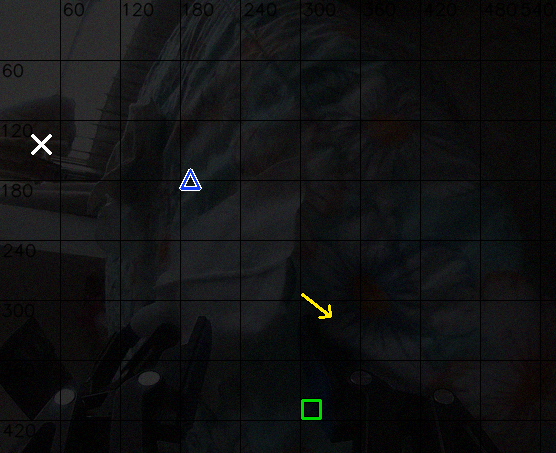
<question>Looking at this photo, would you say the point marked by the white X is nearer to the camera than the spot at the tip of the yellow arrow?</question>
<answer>no</answer>
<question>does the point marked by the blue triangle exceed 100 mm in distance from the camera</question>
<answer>yes</answer>
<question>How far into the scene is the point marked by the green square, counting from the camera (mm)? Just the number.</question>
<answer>95</answer>
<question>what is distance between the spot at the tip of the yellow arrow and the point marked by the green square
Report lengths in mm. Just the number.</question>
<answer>40</answer>
